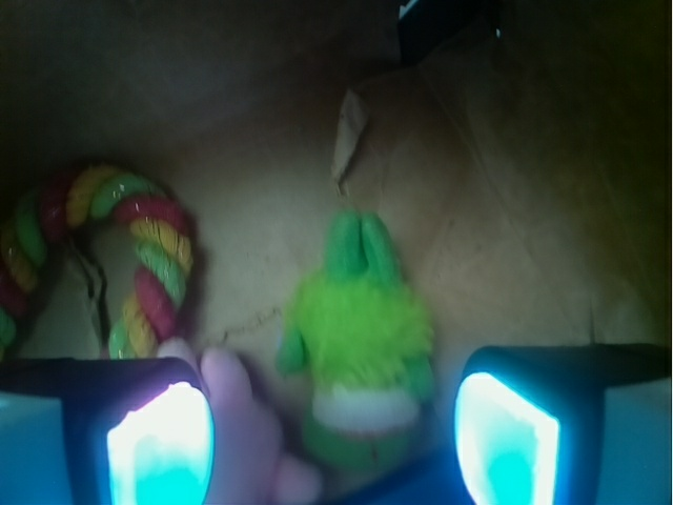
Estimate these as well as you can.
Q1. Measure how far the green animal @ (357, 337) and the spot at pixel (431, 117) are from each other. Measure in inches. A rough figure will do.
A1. ~4 inches

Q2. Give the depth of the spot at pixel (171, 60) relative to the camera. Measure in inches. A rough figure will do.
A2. ~4 inches

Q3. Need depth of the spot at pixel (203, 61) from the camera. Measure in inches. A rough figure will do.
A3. ~5 inches

